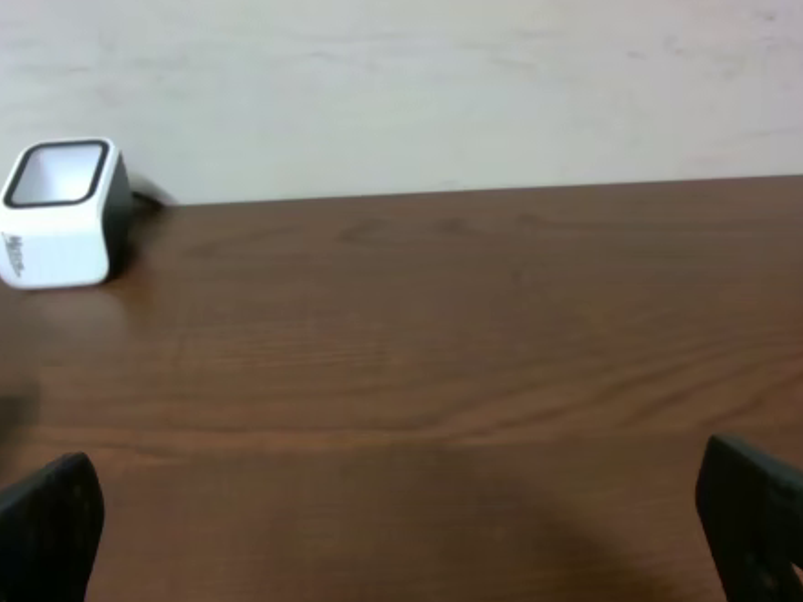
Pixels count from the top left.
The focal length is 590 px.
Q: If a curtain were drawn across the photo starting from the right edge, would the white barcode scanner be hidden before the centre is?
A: no
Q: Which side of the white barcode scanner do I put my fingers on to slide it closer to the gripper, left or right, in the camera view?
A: left
